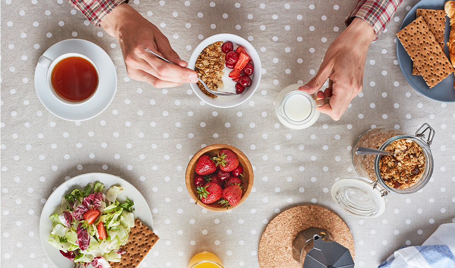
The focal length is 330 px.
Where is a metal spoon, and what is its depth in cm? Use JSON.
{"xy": [200, 80], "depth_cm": 53.7}
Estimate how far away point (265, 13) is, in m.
0.596
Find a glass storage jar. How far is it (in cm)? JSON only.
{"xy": [370, 176], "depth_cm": 55.6}
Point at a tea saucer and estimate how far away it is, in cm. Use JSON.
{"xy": [98, 95], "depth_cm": 57.3}
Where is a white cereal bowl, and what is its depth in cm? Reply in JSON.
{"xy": [253, 79], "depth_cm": 54.7}
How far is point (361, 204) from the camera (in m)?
0.577
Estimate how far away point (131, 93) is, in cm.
60.0
